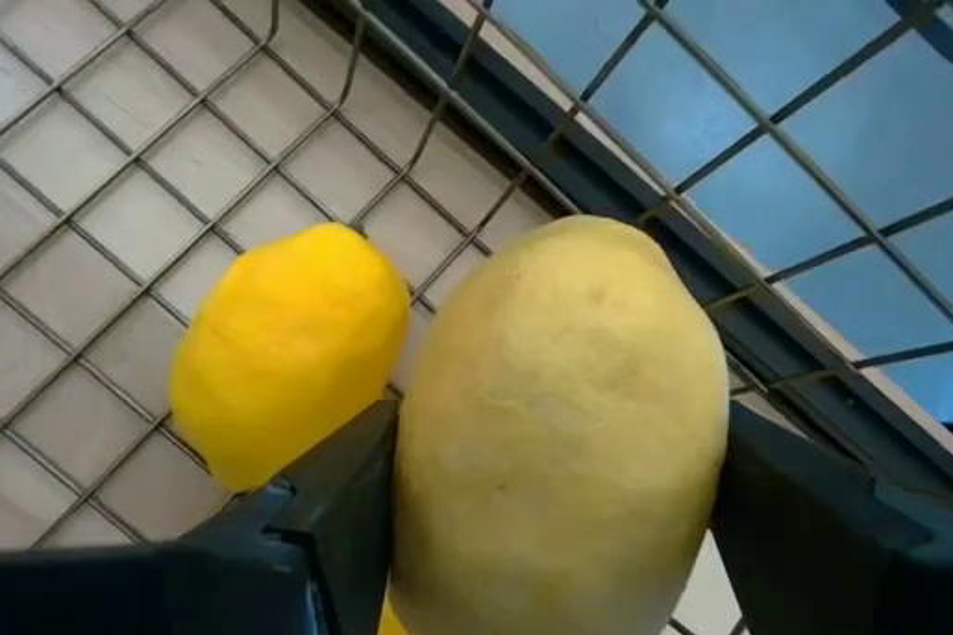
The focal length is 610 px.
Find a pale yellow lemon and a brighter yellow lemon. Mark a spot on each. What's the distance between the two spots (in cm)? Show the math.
Pale yellow lemon: at (561, 435), depth ≈ 8.2 cm
Brighter yellow lemon: at (287, 348), depth ≈ 13.6 cm
Difference in the image plane ≈ 5.6 cm
Depth difference = 13.6 - 8.2 = 5.4 cm
Total distance = √(difference in the image plane² + depth difference²) = √(5.6² + 5.4²) = 7.8 cm
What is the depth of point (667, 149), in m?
0.20
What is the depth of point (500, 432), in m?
0.08
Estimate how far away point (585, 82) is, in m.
0.20
